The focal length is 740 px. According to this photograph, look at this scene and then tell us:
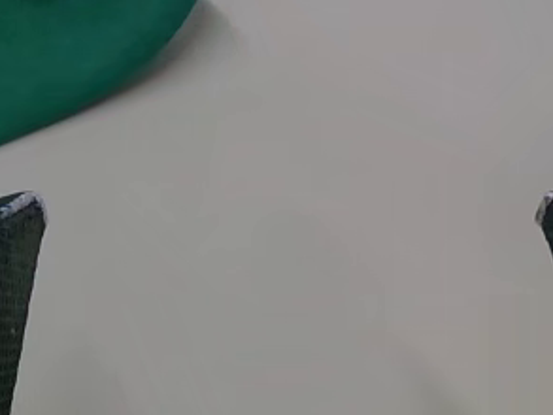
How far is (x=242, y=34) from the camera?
22.0 centimetres

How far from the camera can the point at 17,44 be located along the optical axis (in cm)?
19.5

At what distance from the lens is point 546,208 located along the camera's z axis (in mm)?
106

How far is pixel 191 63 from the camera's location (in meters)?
0.210

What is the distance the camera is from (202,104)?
7.99 inches

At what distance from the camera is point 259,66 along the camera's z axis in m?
0.214

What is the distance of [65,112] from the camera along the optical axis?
18.8cm
